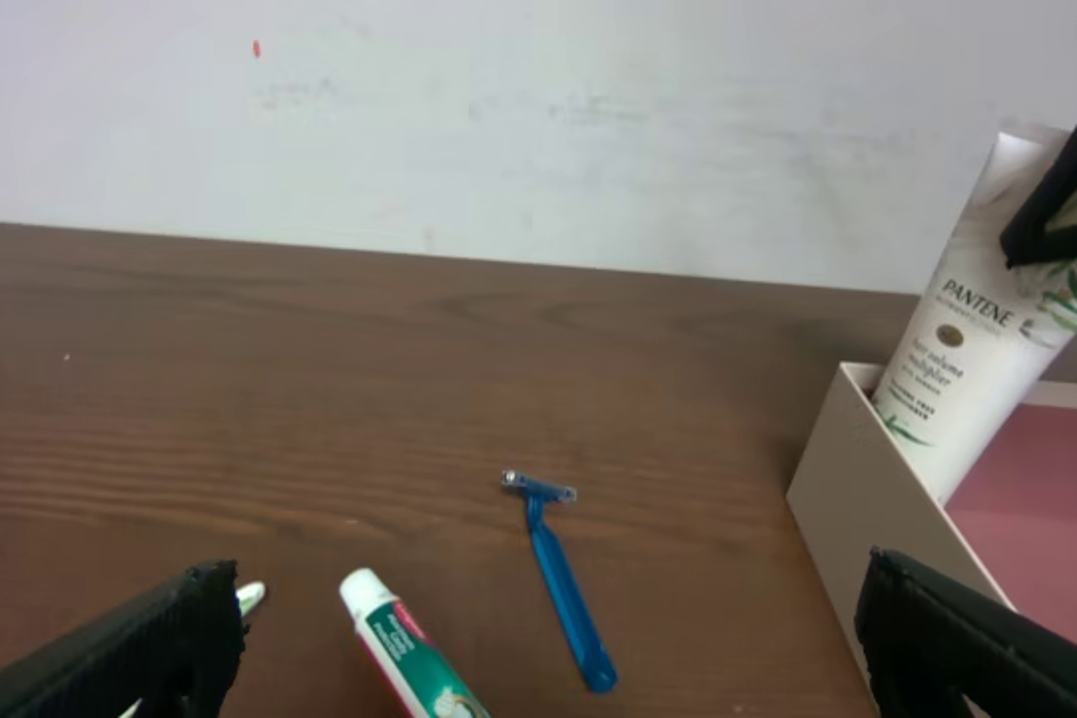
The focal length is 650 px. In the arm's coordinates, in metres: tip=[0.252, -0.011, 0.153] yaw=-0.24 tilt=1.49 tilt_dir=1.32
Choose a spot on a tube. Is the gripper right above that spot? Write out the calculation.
Tube: pixel (409, 679)
Spot straight below the gripper: below the picture
Gap right in the picture ≈ -0.028 m
Gap up in the picture ≈ 0.078 m
Picture right, in the arm's axes = (cos(yaw), sin(yaw)) = (cos(-0.24), sin(-0.24)) = (0.971, -0.238)
Picture up, in the arm's axes = (-sin(yaw), cos(yaw)) = (0.238, 0.971)
Move = gap right × picture right + gap up × picture up = -0.028 × (0.971, -0.238) + 0.078 × (0.238, 0.971) = (-0.009, 0.082) m
Goal = tip + move = (0.252, -0.011) + (-0.009, 0.082) = (0.243, 0.071) m
Length of the move = √((-0.009)² + 0.082²) = 0.082 m
Lined up (within 0.02 m)? 0.082 ≥ 0.02, so no
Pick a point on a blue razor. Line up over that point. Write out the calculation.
Blue razor: pixel (539, 491)
Spot straight below the gripper: below the picture
Gap right in the picture ≈ 0.020 m
Gap up in the picture ≈ 0.200 m
Picture right, in the arm's axes = (cos(yaw), sin(yaw)) = (cos(-0.24), sin(-0.24)) = (0.971, -0.238)
Picture up, in the arm's axes = (-sin(yaw), cos(yaw)) = (0.238, 0.971)
Move = gap right × picture right + gap up × picture up = 0.020 × (0.971, -0.238) + 0.200 × (0.238, 0.971) = (0.067, 0.189) m
Goal = tip + move = (0.252, -0.011) + (0.067, 0.189) = (0.319, 0.178) m
Length of the move = √(0.067² + 0.189²) = 0.201 m
Already lined up (within 0.02 m)? 0.201 ≥ 0.02, so no
